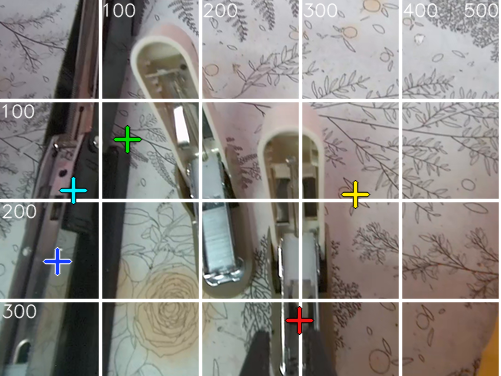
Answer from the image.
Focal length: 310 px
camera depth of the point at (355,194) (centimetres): 15.6
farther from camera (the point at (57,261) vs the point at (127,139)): point at (127,139)
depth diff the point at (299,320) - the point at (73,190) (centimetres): -2.6
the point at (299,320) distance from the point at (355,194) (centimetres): 6.4
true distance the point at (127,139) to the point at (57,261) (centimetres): 7.1
